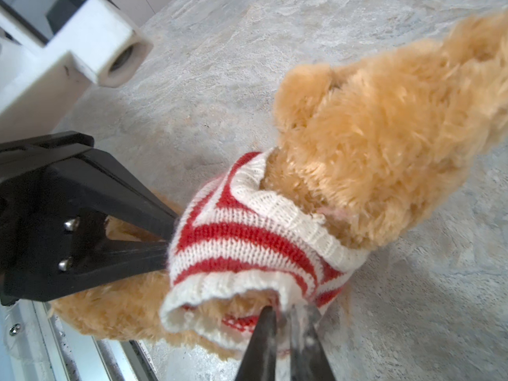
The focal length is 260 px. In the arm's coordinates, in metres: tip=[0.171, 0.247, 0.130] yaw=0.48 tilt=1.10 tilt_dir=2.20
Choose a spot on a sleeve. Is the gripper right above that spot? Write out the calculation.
Sleeve: at (200, 295)
Where the gripper would land: (274, 321)
Gap right in the image ≈ -0.024 m
Gap up in the image ≈ 0.008 m
Image right, in the arm's axes = (cos(yaw), sin(yaw)) = (cos(0.48), sin(0.48)) = (0.887, 0.462)
Image up, in the arm's axes = (-sin(yaw), cos(yaw)) = (-0.462, 0.887)
Move = gap right × image right + gap up × image up = -0.024 × (0.887, 0.462) + 0.008 × (-0.462, 0.887) = (-0.025, -0.004) m
New position = tip + move = (0.171, 0.247) + (-0.025, -0.004) = (0.146, 0.243) m
Distance to move = √((-0.025)² + (-0.004)²) = 0.025 m
Lined up (within 0.02 m)? 0.025 ≥ 0.02, so no
